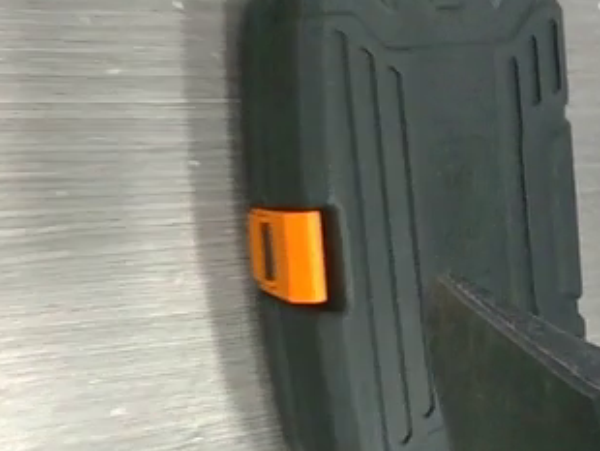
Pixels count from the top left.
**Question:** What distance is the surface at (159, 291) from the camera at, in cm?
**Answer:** Approx. 33.4 centimetres

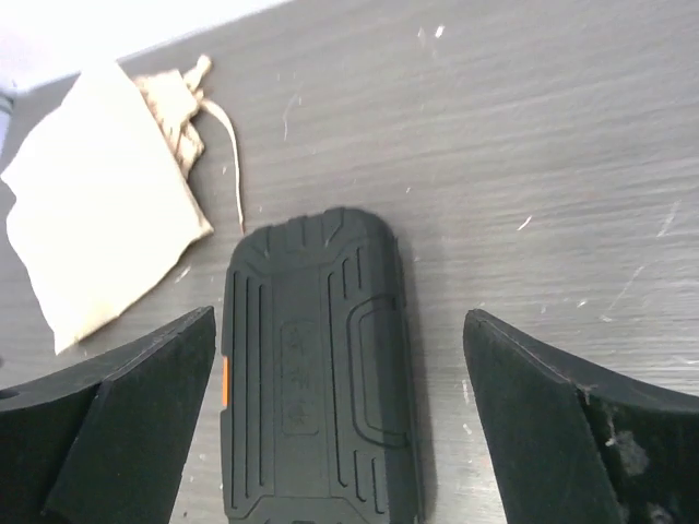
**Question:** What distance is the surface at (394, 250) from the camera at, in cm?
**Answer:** Approx. 32.5 centimetres

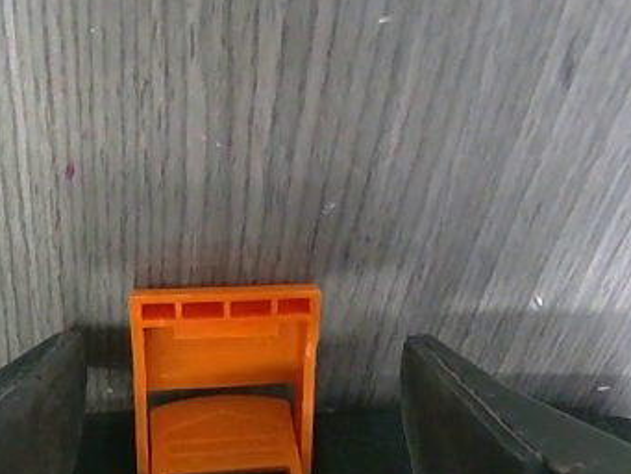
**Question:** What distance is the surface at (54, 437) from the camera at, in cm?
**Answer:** Approx. 11.9 centimetres

